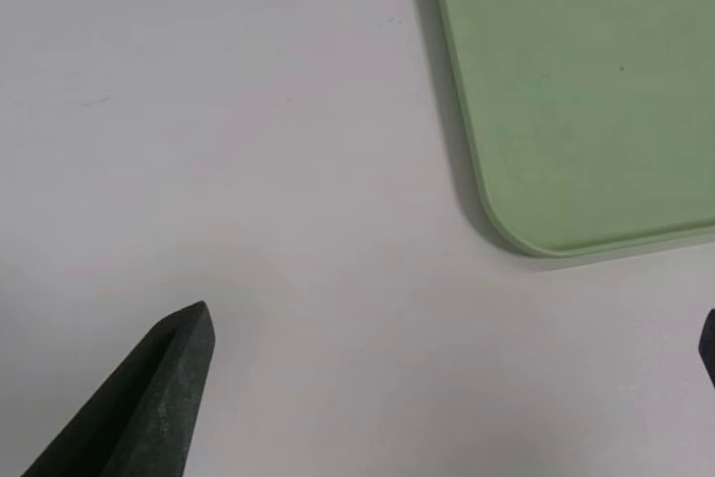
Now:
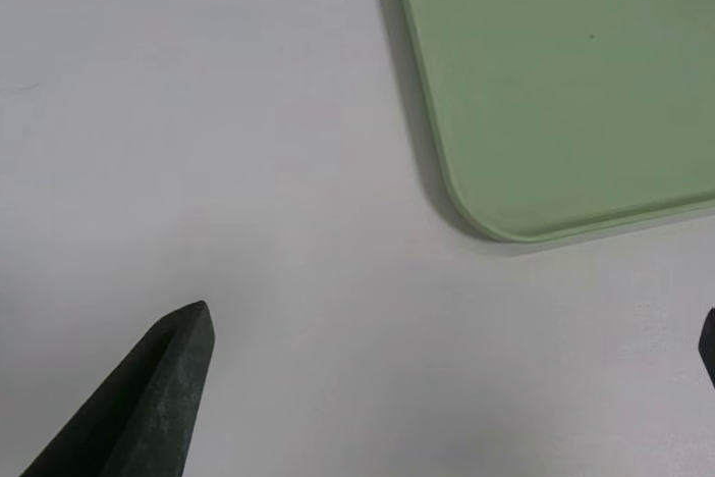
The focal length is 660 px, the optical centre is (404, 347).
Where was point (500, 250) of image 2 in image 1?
[529, 262]
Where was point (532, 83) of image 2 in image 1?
[562, 105]
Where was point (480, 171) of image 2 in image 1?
[511, 187]
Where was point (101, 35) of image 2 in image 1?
[160, 49]
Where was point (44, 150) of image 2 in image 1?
[101, 152]
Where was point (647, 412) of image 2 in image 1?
[671, 426]
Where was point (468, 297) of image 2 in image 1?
[497, 306]
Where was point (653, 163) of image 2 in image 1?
[678, 185]
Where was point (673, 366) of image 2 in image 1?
[698, 382]
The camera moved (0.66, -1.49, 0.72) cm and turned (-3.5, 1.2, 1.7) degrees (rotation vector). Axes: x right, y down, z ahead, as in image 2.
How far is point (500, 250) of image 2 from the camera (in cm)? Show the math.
In image 1: (529, 262)
Lens distortion: small
With the camera's turn undone = (529, 262) rotated by (3.5, -1.2, -1.7) degrees = (513, 218)
Parallax in y = 218 - 250 = -32 px
Pixels from centre = 218 - 347 = -129 px
Depth = (focal length × move down - pixels from centre × move ahead) / parallax = (660 × (-1.49) - (-129) × 0.72) / (-32) = (-983.4 - (-92.88)) / (-32) = -890.52 / (-32) = 27.8 cm
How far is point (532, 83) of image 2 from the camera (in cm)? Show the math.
In image 1: (562, 105)
Lens distortion: small
With the camera's turn undone = (562, 105) rotated by (3.5, -1.2, -1.7) degrees = (543, 55)
Parallax in y = 55 - 83 = -28 px
Pixels from centre = 55 - 347 = -292 px
Depth = (focal length × move down - pixels from centre × move ahead) / parallax = (660 × (-1.49) - (-292) × 0.72) / (-28) = (-983.4 - (-210.24)) / (-28) = -773.16 / (-28) = 27.6 cm
